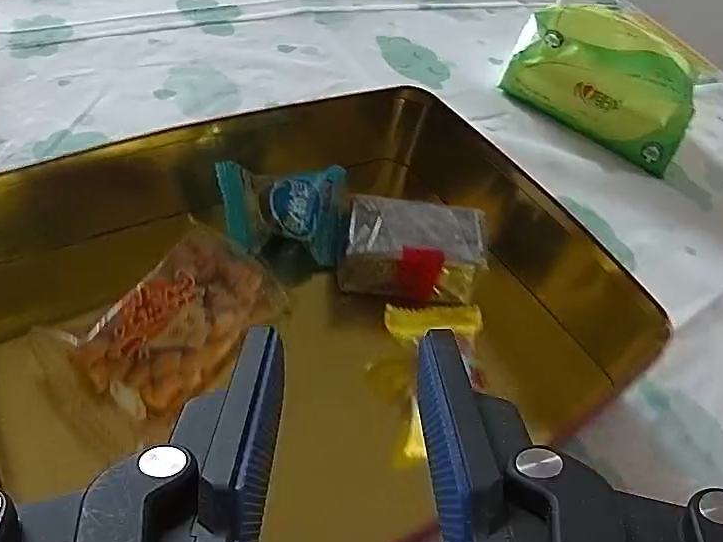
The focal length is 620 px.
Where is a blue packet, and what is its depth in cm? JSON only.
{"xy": [301, 205], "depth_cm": 25.7}
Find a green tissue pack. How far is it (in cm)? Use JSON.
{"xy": [601, 69], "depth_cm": 38.4}
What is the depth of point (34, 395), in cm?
19.5
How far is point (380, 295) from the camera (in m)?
0.264
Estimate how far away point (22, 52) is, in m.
0.357
